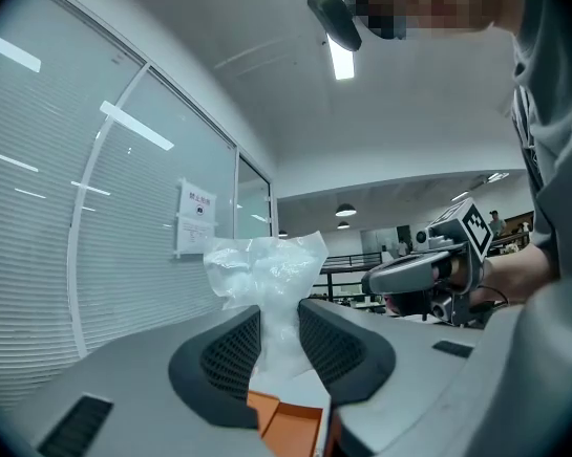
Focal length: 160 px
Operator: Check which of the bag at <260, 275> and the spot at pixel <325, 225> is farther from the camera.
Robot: spot at pixel <325, 225>
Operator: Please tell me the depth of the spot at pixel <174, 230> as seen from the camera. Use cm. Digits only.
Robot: 82.2
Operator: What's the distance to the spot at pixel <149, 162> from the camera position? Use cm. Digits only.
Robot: 66.7
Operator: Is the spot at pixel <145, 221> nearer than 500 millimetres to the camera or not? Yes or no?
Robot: No
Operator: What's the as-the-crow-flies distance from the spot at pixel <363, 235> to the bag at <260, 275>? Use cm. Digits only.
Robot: 676.9
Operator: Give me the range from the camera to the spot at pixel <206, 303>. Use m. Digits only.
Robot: 0.970
